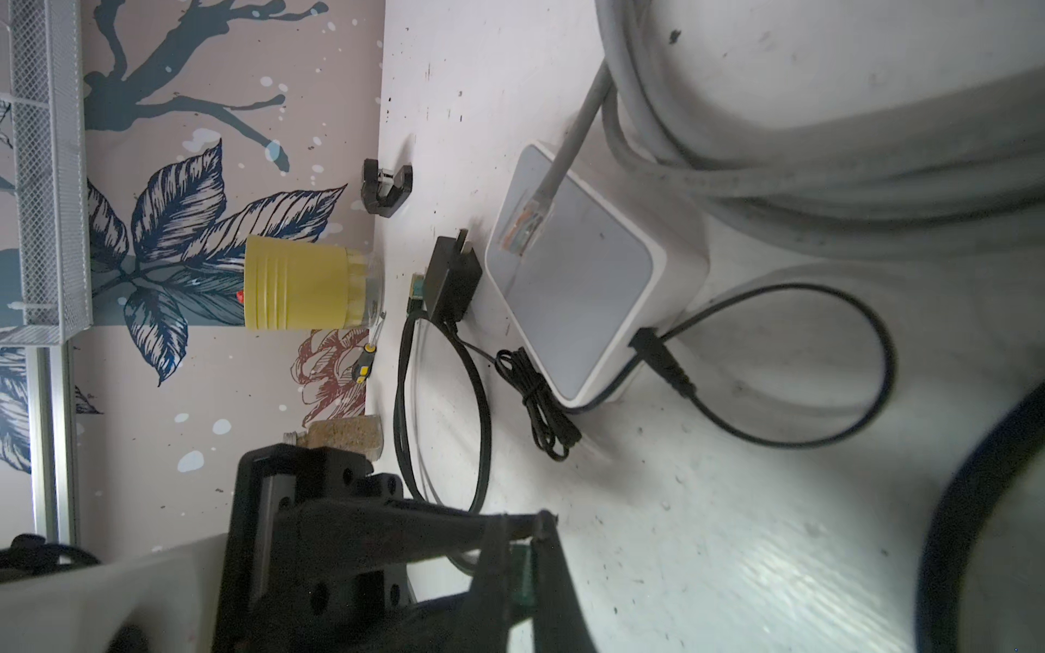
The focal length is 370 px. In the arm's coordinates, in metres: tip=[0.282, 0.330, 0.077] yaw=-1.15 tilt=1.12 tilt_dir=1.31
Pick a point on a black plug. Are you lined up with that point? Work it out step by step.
Black plug: pixel (452, 275)
Where the gripper would land if it went straight down: (672, 487)
Offset right in the picture: about -0.143 m
Offset up in the picture: about 0.099 m
Picture right, in the arm's axes = (cos(yaw), sin(yaw)) = (cos(-1.15), sin(-1.15)) = (0.408, -0.913)
Picture up, in the arm's axes = (-sin(yaw), cos(yaw)) = (0.913, 0.408)
Move = offset right * picture right + offset up * picture up = -0.143 * (0.408, -0.913) + 0.099 * (0.913, 0.408) = (0.032, 0.171) m
New position = tip + move = (0.282, 0.330) + (0.032, 0.171) = (0.314, 0.501) m
Length of the move = sqrt(0.032^2 + 0.171^2) = 0.174 m
Lined up (within 0.02 m)? 0.174 >= 0.02, so no
